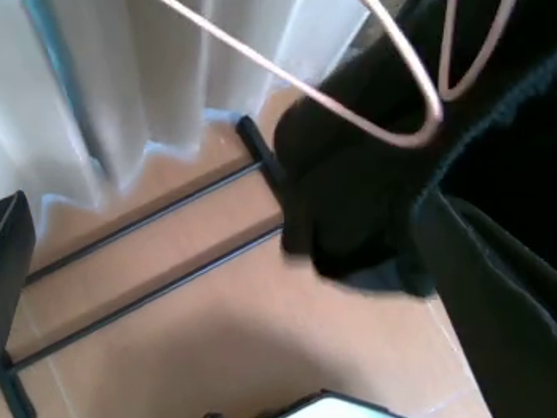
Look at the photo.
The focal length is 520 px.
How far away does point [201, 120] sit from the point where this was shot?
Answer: 112.4 centimeters
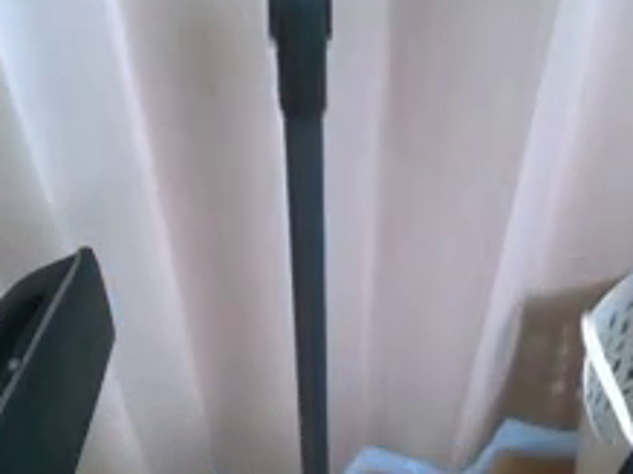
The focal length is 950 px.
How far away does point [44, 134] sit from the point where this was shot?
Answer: 73.9 centimeters
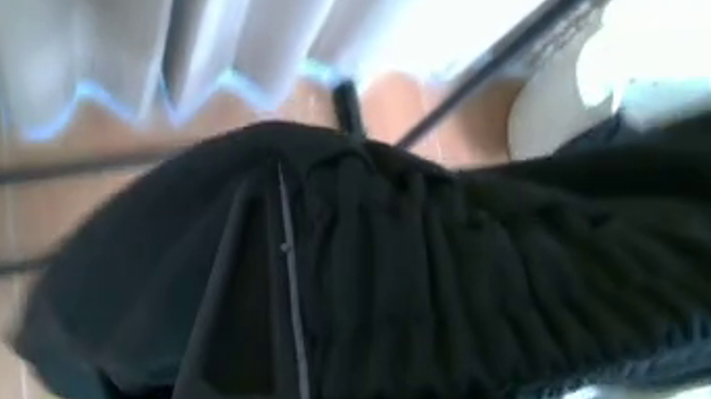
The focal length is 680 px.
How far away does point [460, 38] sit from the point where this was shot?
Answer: 135.1 centimeters
